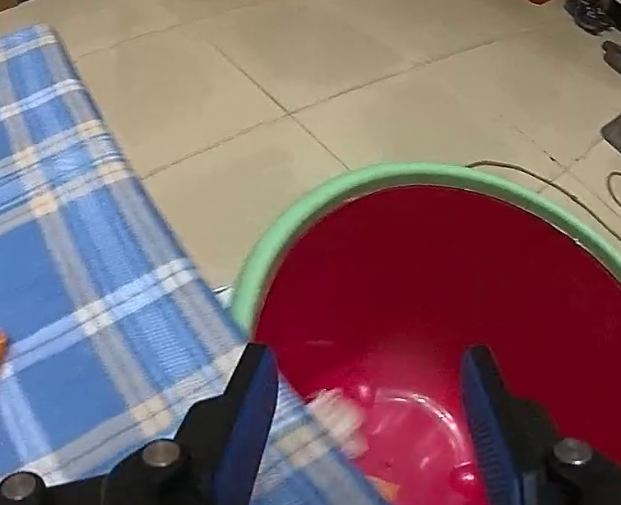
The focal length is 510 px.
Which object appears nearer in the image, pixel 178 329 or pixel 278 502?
pixel 278 502

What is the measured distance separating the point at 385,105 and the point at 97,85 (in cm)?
72.0

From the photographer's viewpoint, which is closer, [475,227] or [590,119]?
[475,227]

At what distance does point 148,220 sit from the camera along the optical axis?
220 mm

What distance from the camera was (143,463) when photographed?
0.076 m

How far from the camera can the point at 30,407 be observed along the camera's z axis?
0.536ft

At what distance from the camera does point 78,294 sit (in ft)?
0.636

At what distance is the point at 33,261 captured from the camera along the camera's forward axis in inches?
7.83

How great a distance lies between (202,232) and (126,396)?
754mm

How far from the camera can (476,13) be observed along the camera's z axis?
5.382 ft

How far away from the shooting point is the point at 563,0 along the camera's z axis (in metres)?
1.942

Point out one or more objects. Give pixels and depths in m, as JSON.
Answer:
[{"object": "blue plaid tablecloth", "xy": [11, 176], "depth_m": 0.224}]

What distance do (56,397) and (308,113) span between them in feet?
3.442

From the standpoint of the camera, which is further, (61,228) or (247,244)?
(247,244)

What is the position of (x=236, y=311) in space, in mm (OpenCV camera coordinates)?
(-33, 26, 221)

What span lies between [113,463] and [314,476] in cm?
7.1

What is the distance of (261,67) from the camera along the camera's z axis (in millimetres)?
1235

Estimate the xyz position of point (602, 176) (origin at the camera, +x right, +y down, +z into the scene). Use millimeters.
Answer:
(765, -197, 1162)
